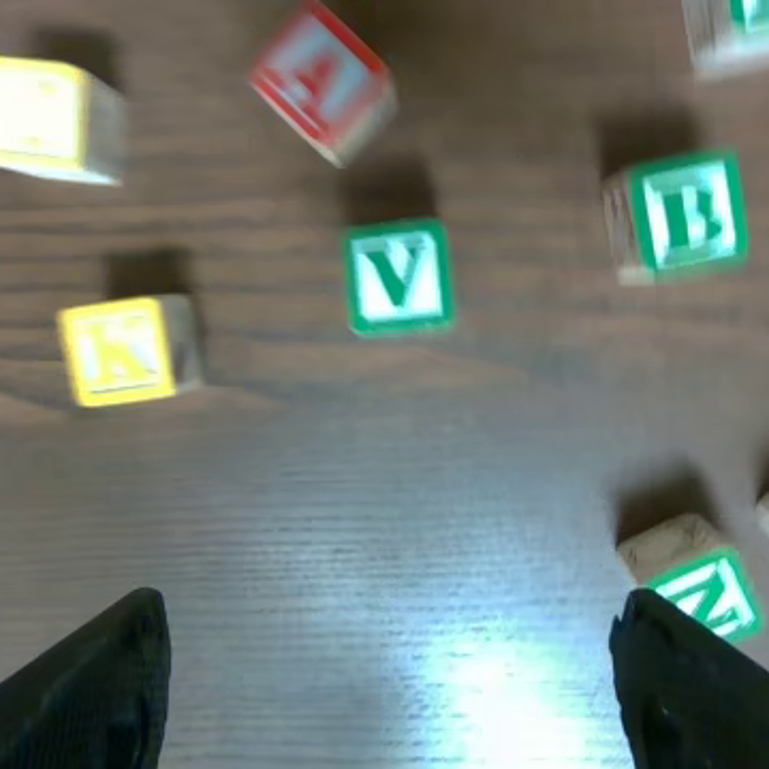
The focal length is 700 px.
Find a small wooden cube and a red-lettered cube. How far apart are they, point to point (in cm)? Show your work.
Small wooden cube: at (131, 349), depth ≈ 20.7 cm
Red-lettered cube: at (321, 75), depth ≈ 19.3 cm
Difference in the image plane ≈ 9.5 cm
Depth difference = 20.7 - 19.3 = 1.4 cm
Distance = sqrt(difference in the image plane^2 + depth difference^2) = sqrt(9.5^2 + 1.4^2) = 9.6 cm
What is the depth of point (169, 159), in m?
0.23
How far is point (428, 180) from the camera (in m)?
0.23
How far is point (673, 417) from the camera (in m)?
0.23
